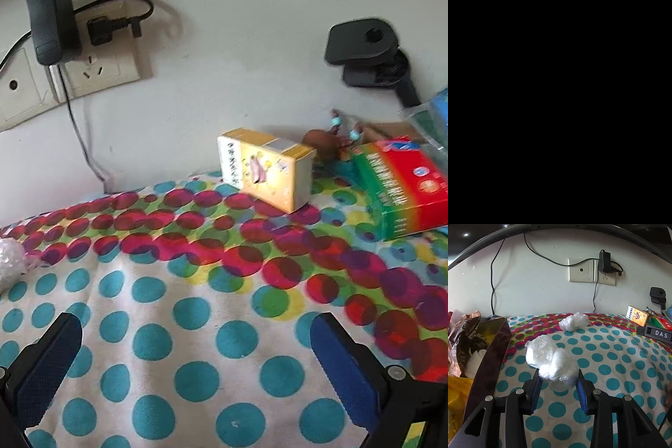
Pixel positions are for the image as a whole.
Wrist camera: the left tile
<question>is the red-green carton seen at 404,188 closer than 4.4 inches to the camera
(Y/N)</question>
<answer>N</answer>
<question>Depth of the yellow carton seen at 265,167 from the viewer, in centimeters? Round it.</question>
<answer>around 22 centimeters</answer>
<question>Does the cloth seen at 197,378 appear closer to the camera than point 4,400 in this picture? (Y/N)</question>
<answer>N</answer>
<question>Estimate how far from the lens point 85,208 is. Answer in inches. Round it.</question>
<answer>around 11 inches</answer>
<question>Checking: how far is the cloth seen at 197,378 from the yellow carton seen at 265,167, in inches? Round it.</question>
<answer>around 7 inches</answer>
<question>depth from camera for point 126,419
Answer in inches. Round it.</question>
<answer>around 4 inches</answer>
